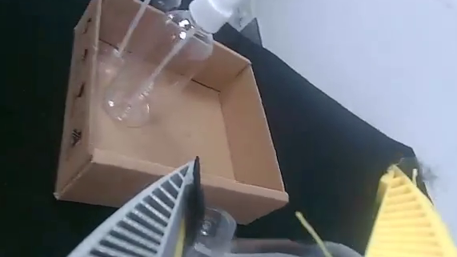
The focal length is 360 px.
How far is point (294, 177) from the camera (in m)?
0.41
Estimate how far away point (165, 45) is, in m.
0.26
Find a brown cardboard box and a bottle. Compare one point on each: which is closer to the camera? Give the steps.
Brown cardboard box: pixel (110, 159), depth ≈ 19.9 cm
Bottle: pixel (172, 57), depth ≈ 26.0 cm
Compare the depths: 19.9 < 26.0
Answer: brown cardboard box
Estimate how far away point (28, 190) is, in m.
0.21
